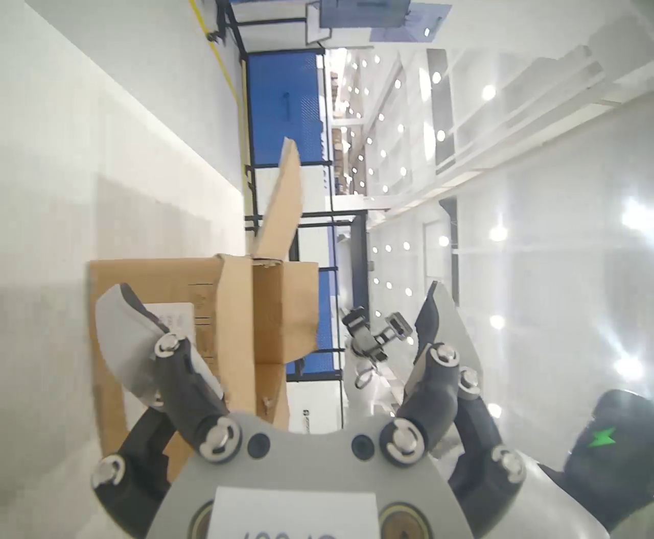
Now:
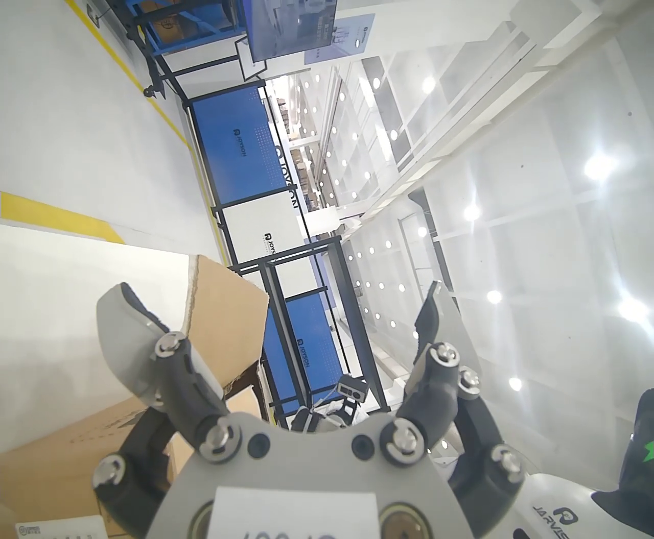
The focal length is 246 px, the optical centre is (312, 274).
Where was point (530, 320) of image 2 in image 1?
[526, 351]
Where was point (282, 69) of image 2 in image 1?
[345, 41]
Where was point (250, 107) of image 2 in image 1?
[304, 74]
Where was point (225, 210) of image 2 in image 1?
[257, 171]
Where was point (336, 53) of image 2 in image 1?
[404, 37]
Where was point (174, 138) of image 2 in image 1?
[225, 88]
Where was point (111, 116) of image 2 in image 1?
[174, 51]
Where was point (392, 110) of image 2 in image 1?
[446, 110]
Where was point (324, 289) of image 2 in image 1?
[334, 269]
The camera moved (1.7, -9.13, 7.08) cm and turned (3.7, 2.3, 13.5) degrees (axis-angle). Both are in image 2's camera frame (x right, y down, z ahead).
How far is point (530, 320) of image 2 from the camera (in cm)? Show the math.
Same point in image 1: (526, 351)
Lens distortion: too large to triangulate
Depth by eye ≈ 382.3 cm
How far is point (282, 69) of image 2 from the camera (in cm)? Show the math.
Same point in image 1: (345, 41)
Lens distortion: too large to triangulate
Depth by eye ≈ 303.5 cm
